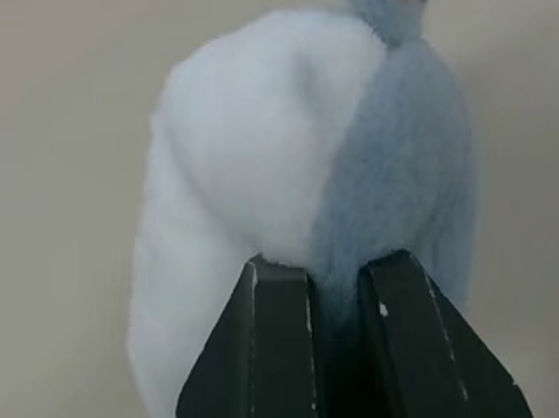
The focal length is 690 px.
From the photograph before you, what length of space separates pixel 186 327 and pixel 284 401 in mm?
39

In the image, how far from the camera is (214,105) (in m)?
0.090

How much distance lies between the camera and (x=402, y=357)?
6.9 centimetres

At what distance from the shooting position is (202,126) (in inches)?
3.57

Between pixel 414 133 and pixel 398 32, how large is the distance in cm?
1.5

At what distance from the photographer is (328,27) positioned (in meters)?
0.091

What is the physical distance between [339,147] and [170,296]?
3.7 cm

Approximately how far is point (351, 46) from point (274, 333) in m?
0.040

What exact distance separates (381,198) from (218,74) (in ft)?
0.089

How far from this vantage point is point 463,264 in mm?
106

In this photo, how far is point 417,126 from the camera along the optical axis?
87 millimetres

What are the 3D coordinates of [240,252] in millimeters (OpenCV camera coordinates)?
(-5, 6, 91)

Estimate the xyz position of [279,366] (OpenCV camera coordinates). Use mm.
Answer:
(0, 15, 66)

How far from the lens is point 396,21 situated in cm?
9.2

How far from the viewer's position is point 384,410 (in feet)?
0.220

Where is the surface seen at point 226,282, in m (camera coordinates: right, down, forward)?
(-0.007, 0.010, 0.093)

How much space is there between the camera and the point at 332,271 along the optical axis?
82 millimetres
